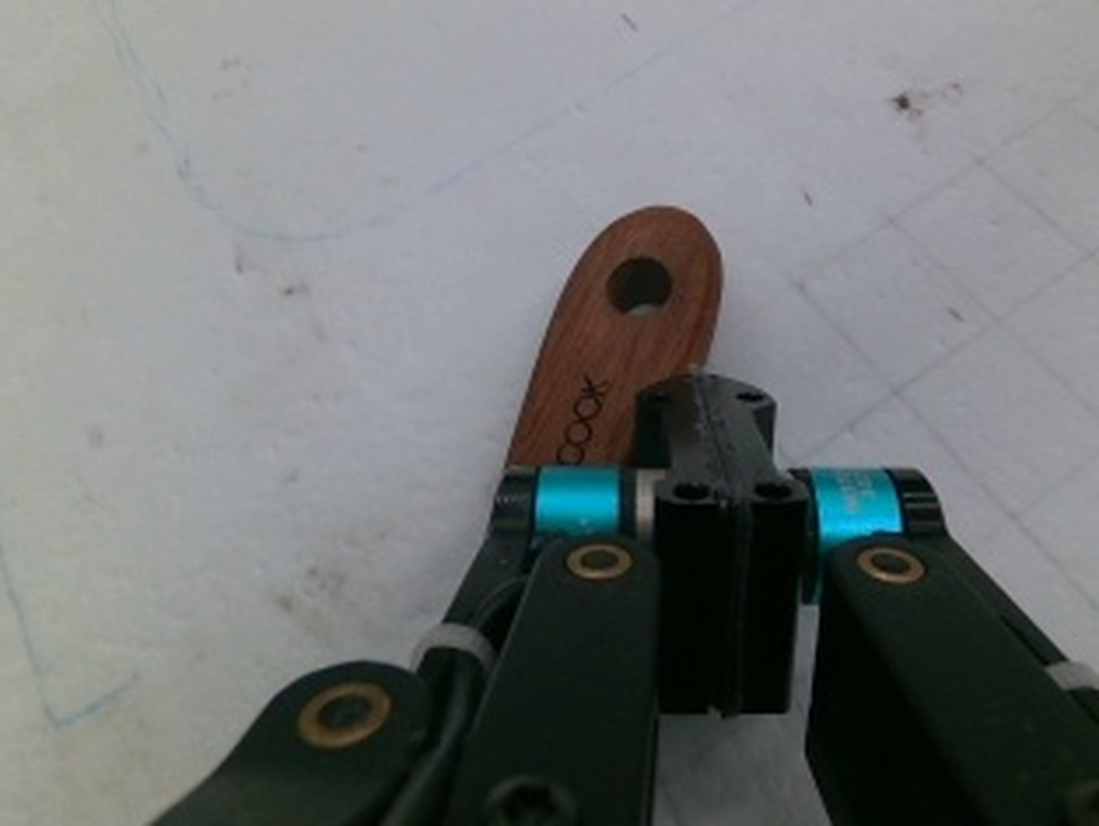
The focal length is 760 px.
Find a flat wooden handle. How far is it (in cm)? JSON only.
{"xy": [614, 351], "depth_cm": 10.3}
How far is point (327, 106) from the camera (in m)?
0.157
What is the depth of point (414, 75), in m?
0.157
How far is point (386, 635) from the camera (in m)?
0.110
